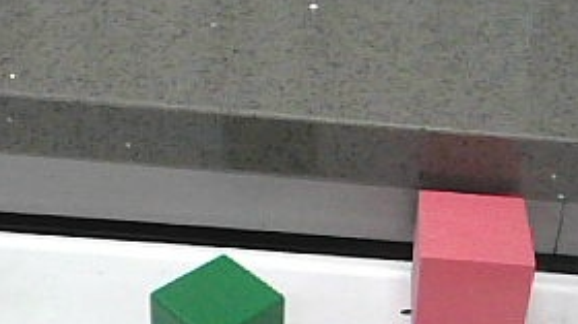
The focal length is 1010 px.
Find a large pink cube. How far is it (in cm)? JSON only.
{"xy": [473, 254], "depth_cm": 51.9}
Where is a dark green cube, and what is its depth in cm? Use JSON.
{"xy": [217, 318], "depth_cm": 48.0}
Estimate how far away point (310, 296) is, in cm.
57.2
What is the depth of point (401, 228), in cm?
60.2
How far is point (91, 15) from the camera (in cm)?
66.1
